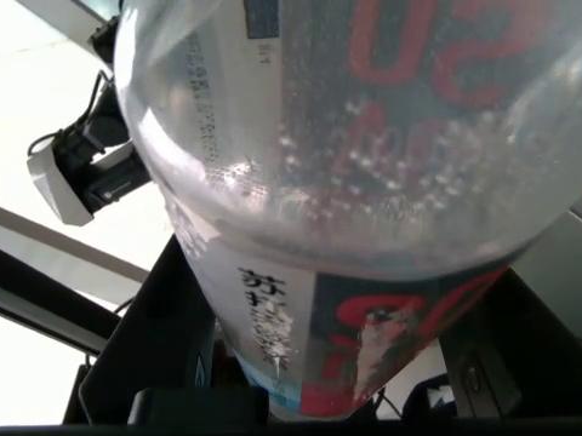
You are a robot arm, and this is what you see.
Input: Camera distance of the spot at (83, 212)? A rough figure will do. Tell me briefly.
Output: The distance between the lens and the spot at (83, 212) is 22 inches.
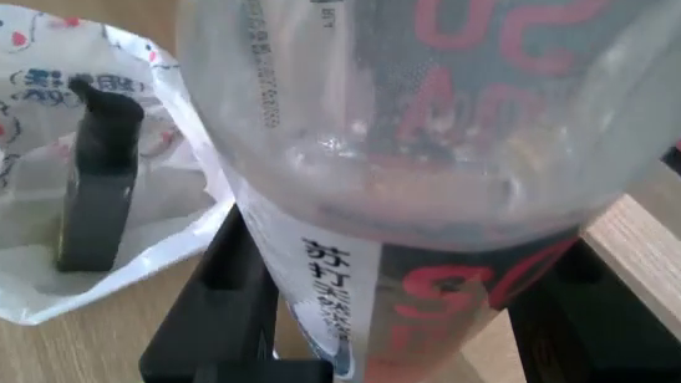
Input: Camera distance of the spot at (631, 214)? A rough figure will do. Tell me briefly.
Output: The distance between the lens and the spot at (631, 214) is 7 inches.
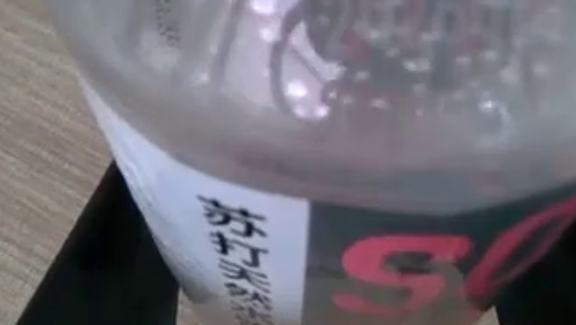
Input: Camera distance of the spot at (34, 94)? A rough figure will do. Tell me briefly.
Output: The distance between the lens and the spot at (34, 94) is 7 inches.
